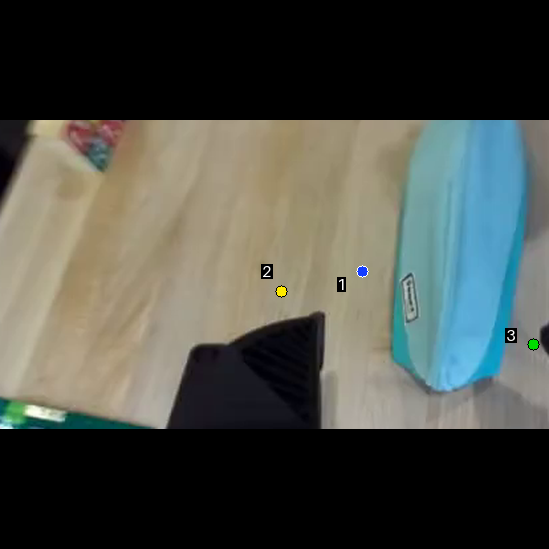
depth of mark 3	33.4 cm
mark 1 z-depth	38.6 cm
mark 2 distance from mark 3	19.7 cm
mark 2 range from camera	39.8 cm
